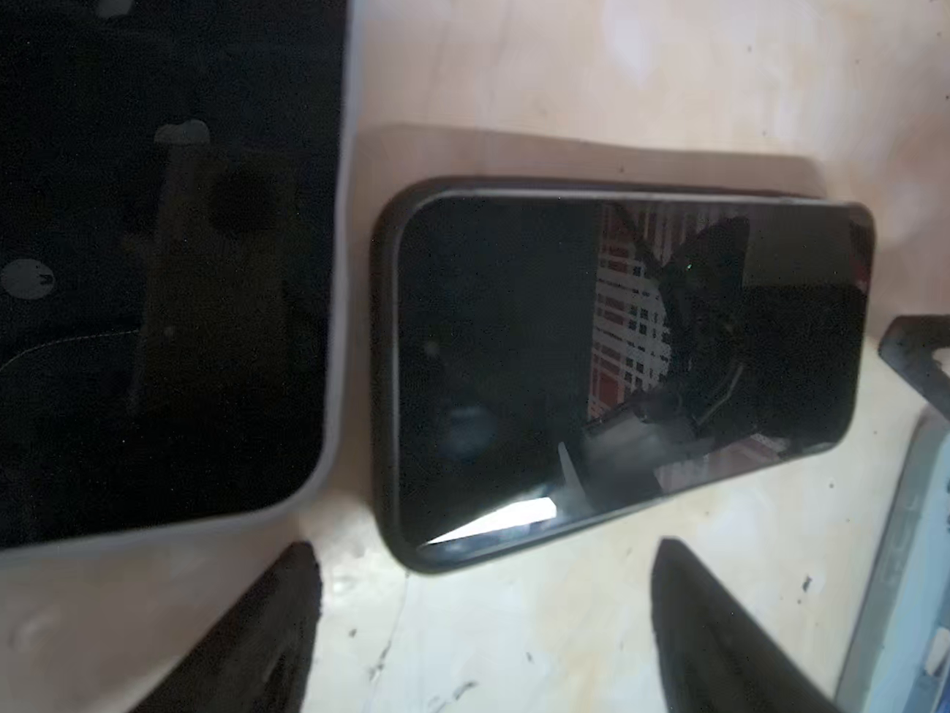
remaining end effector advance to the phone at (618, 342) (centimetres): 3
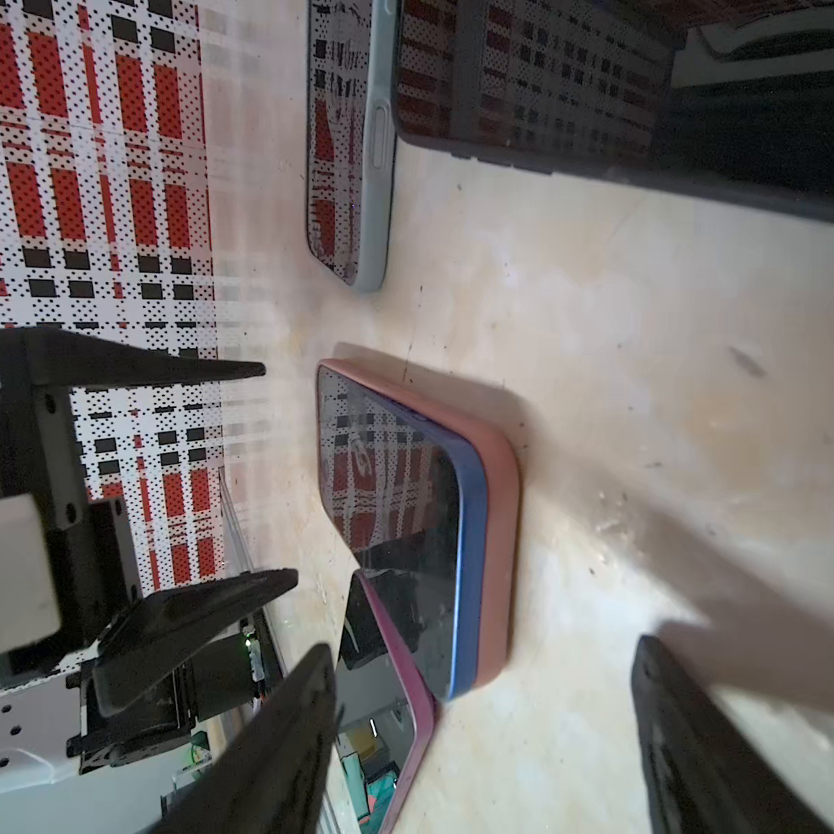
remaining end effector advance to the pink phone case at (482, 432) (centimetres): 5
